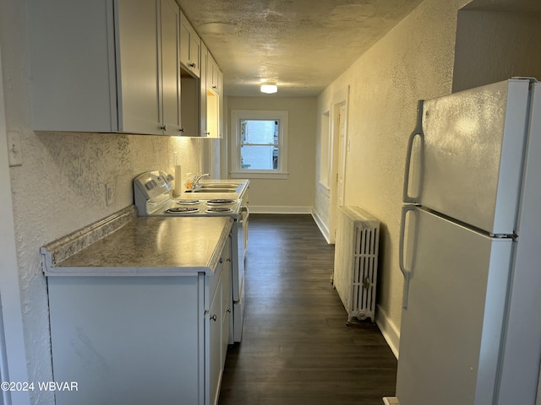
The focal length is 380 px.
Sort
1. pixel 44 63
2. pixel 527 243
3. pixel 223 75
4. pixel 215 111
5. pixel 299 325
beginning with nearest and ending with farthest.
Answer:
pixel 527 243 < pixel 44 63 < pixel 299 325 < pixel 215 111 < pixel 223 75

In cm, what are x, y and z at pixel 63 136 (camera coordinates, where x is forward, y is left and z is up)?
(159, 86, 28)

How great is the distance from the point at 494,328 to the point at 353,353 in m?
1.58

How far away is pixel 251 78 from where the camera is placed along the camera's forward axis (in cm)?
526

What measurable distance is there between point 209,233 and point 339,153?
376 cm

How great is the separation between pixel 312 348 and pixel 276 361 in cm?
29

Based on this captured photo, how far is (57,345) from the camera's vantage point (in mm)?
1505

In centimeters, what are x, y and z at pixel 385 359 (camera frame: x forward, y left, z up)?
(255, -77, -105)

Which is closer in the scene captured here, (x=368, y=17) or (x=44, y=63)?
(x=44, y=63)

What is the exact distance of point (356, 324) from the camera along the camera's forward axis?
10.0 feet

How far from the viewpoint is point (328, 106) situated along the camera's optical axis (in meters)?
5.87

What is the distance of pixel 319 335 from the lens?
9.37 feet

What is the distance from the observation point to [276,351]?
2.62 metres

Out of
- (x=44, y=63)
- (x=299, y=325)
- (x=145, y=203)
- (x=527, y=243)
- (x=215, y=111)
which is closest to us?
(x=527, y=243)

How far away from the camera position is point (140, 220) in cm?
238

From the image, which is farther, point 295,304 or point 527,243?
point 295,304

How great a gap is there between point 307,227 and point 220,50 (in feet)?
11.9

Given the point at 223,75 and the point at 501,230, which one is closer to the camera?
the point at 501,230

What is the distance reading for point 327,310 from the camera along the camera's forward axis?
3295 millimetres

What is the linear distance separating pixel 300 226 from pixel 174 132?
4435 mm

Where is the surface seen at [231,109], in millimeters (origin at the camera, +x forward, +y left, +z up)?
(7438, 763, 1814)

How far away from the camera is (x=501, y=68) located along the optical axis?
77.3 inches

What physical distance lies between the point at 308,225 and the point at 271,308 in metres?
3.45
